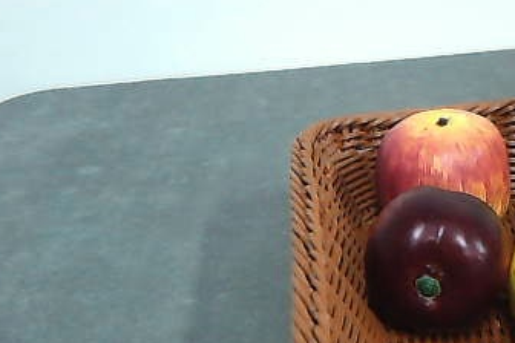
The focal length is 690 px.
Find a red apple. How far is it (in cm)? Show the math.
Position in the image: (443, 149)
Edges: (379, 153), (508, 165)
Size in the image = sqrt((508 - 379)**2 + (165 - 153)**2) = 130 px
Real size ~ 6.5 cm
Depth = focal length * real size / size in the image = 690 * 6.5 / 130 = 34.5 cm
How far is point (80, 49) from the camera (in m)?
0.666
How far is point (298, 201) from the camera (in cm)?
32.2
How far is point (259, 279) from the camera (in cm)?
38.0
